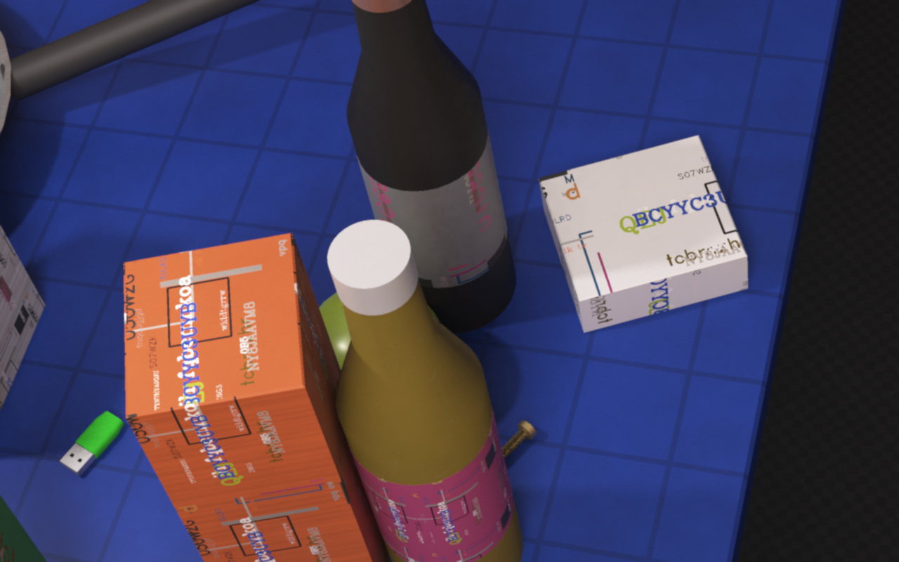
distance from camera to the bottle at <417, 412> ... 71.9 cm
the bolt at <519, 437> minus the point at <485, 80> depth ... -13.7 cm
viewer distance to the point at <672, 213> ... 91.5 cm
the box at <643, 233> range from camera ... 91.0 cm
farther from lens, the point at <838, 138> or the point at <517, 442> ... the point at <838, 138>
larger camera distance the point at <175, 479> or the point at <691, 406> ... the point at <691, 406>
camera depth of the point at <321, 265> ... 96.2 cm
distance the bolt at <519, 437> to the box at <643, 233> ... 11.7 cm
